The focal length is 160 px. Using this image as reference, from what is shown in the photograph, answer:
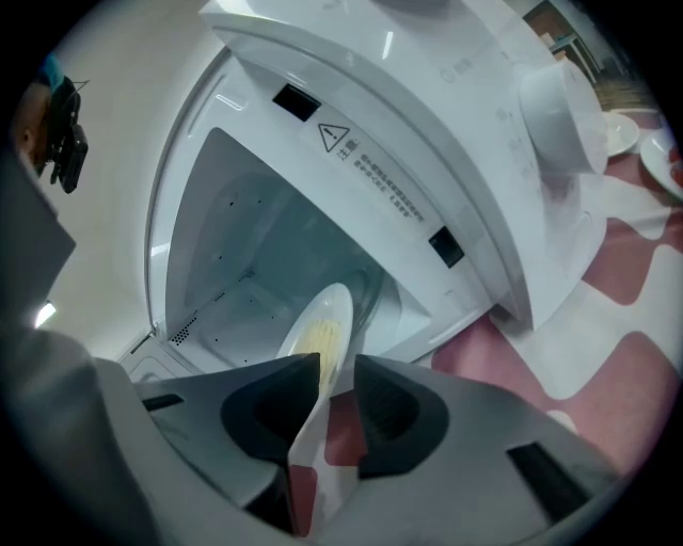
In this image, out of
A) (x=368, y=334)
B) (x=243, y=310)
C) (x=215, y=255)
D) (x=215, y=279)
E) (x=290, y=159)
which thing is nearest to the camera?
(x=290, y=159)

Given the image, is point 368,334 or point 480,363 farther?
point 368,334

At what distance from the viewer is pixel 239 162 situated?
0.322ft

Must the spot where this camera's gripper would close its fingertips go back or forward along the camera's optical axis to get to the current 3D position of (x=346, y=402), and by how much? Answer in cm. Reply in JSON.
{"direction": "forward", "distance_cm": 4.6}

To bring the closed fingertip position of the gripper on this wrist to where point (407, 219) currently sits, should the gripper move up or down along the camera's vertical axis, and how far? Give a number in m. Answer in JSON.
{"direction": "up", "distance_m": 0.078}

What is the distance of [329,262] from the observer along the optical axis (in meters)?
0.360

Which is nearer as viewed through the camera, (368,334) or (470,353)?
(470,353)

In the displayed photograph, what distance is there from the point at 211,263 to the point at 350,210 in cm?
24.9

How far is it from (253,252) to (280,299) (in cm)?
13.8

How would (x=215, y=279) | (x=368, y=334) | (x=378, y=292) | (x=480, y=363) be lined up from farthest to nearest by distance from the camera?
1. (x=215, y=279)
2. (x=378, y=292)
3. (x=368, y=334)
4. (x=480, y=363)

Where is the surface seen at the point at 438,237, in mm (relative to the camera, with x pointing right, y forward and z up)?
(49, 73, 17)

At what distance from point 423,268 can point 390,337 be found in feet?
0.217

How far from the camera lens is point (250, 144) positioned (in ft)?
0.201

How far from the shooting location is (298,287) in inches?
15.70

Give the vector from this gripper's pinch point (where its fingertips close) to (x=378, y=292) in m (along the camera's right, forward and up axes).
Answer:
(0.047, 0.066, 0.029)

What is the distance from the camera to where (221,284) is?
26.8cm

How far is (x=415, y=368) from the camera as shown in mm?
74

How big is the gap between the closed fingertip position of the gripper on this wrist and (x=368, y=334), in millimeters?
49

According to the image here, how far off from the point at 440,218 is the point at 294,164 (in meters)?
0.074

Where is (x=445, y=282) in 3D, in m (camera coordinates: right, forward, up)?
(0.060, 0.083, -0.006)

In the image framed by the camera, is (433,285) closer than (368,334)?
Yes

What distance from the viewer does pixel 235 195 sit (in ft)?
0.512

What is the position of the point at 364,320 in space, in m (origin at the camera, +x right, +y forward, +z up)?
(0.024, 0.162, -0.051)

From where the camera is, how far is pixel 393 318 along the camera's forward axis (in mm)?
129

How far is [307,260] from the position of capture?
1.195 ft

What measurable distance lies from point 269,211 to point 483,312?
12.80 inches

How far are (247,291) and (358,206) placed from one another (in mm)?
365
